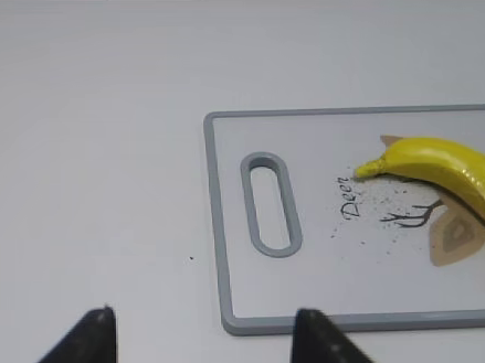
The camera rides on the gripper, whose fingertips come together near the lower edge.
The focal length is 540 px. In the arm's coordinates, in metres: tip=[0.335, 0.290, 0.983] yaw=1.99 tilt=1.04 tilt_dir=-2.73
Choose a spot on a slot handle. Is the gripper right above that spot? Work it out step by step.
Slot handle: at (269, 203)
Where the gripper would land: below the image
Offset right in the image ≈ 0.061 m
Offset up in the image ≈ 0.233 m
Image right, in the arm's axes = (cos(yaw), sin(yaw)) = (cos(1.99), sin(1.99)) = (-0.407, 0.913)
Image up, in the arm's axes = (-sin(yaw), cos(yaw)) = (-0.913, -0.407)
Move = offset right × image right + offset up × image up = 0.061 × (-0.407, 0.913) + 0.233 × (-0.913, -0.407) = (-0.238, -0.039) m
Target = tip + move = (0.335, 0.290) + (-0.238, -0.039) = (0.097, 0.251) m
Length of the move = √((-0.238)² + (-0.039)²) = 0.241 m
Lined up (within 0.02 m)? 0.241 ≥ 0.02, so no
